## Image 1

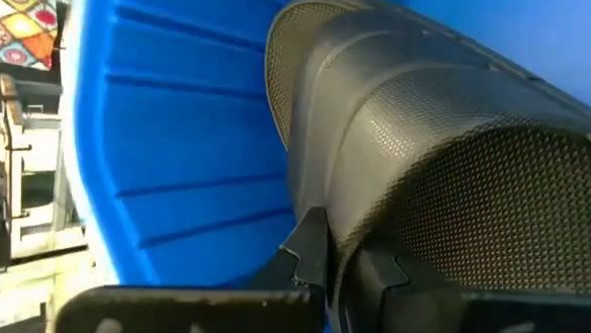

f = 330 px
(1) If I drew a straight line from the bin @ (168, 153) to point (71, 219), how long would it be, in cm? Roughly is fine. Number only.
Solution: 344
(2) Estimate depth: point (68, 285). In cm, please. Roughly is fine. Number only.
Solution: 427
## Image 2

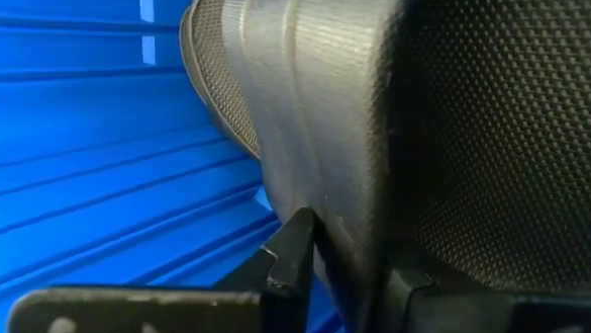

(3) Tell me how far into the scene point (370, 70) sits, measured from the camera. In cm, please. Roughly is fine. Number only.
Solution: 7
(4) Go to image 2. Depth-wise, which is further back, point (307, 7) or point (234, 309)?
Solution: point (307, 7)
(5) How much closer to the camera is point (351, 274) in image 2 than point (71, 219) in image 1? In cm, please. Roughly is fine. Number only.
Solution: 286
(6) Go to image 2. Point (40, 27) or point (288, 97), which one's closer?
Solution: point (288, 97)
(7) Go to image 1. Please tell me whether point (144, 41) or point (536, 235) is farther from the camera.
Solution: point (144, 41)
